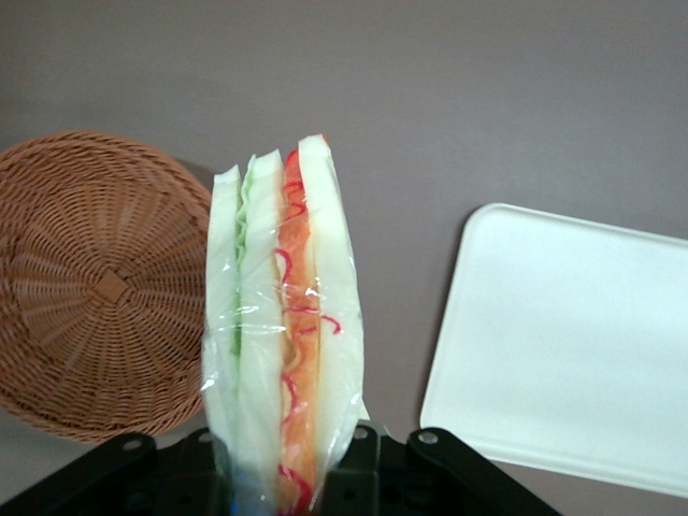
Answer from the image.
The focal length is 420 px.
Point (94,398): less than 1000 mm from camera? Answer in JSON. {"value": true}
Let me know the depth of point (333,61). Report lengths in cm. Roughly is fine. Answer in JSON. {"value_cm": 41}
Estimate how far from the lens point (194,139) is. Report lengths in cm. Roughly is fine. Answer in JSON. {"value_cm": 42}
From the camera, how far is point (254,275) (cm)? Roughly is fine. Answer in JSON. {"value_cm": 13}
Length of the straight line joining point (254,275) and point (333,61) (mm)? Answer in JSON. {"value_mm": 344}
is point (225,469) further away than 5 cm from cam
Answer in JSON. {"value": true}
